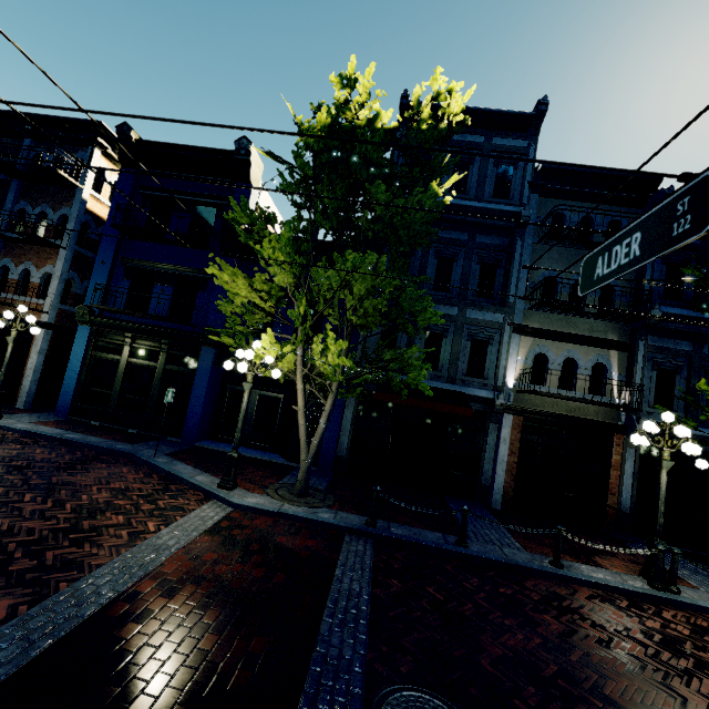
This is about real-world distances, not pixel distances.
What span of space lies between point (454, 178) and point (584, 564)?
9427 millimetres

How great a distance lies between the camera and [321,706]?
11.1 feet

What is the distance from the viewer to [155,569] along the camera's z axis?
16.6 feet

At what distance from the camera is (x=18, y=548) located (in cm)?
498

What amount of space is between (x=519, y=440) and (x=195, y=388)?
1142 cm

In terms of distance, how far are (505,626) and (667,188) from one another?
46.6 feet

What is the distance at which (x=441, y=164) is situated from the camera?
8.90 m

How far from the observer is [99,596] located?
14.2 ft

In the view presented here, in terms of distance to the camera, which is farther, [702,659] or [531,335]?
[531,335]

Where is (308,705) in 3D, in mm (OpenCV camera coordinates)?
(-437, 3334, 3371)

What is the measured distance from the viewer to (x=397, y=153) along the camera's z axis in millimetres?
13633

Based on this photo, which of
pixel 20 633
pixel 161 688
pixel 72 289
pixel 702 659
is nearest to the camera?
pixel 161 688

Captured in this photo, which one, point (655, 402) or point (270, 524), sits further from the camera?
point (655, 402)

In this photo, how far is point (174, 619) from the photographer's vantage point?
164 inches

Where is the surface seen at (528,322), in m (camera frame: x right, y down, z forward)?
(6.24, -1.13, 12.68)

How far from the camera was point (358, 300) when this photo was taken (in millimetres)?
8875

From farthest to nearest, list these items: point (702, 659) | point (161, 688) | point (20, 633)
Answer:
point (702, 659), point (20, 633), point (161, 688)

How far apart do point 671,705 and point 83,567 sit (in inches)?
301

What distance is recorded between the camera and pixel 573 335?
12320 mm

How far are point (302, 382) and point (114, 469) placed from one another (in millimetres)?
5216

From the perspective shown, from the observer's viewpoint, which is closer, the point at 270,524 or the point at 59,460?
the point at 270,524

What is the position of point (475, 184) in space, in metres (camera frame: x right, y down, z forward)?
(4.59, -6.44, 13.42)

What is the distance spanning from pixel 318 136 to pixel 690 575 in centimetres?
1232
